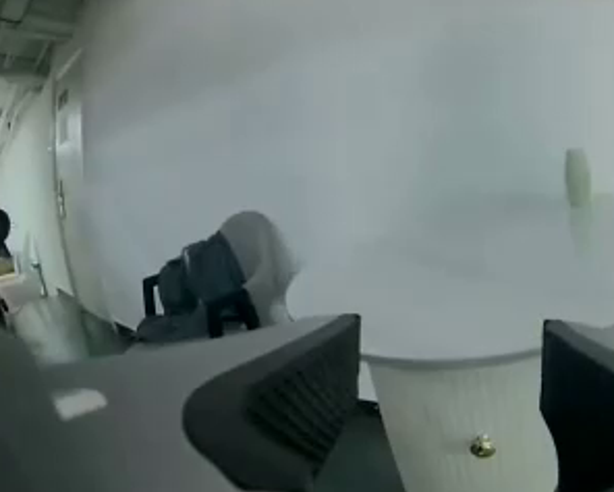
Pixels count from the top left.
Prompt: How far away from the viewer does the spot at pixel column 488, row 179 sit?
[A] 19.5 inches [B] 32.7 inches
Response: [A]

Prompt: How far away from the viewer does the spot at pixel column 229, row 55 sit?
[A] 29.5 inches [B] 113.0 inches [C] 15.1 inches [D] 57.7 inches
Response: [A]

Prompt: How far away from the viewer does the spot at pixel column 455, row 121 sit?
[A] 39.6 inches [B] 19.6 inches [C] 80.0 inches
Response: [B]

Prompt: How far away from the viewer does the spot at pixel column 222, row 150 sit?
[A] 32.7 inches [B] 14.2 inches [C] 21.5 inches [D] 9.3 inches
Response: [A]

